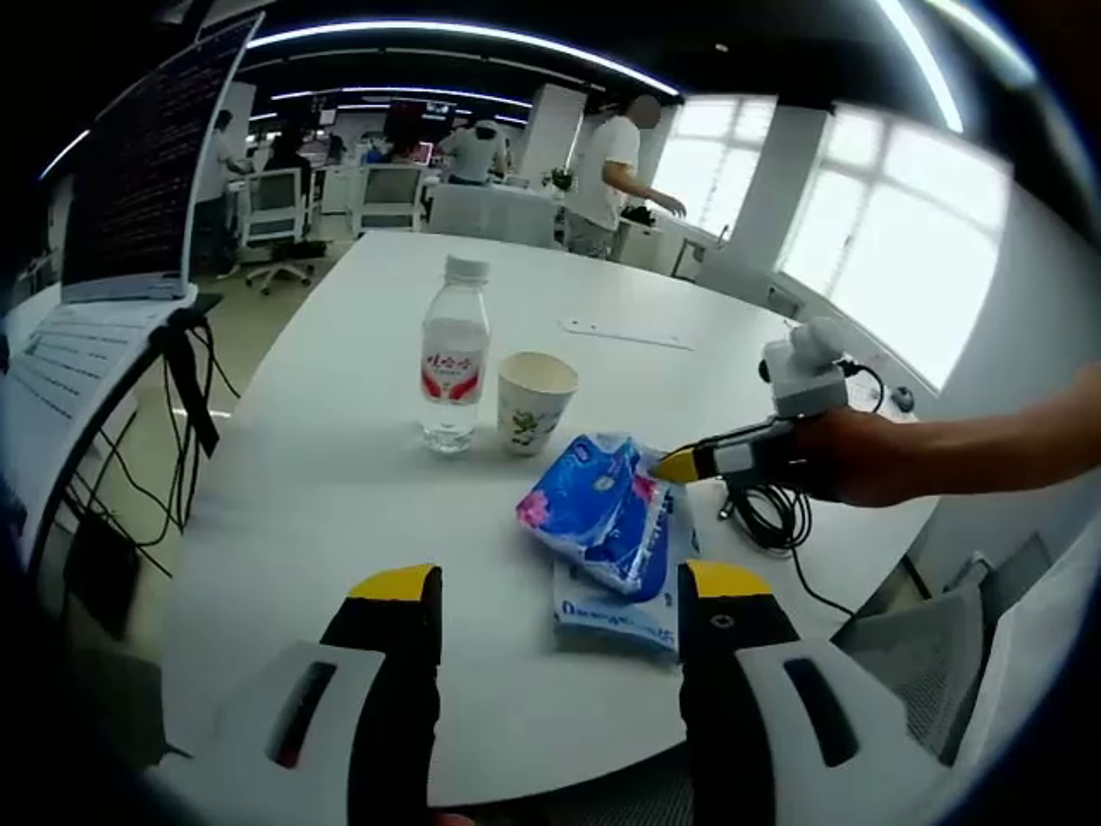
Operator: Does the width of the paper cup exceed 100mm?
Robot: no
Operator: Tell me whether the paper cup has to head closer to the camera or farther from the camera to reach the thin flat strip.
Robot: farther
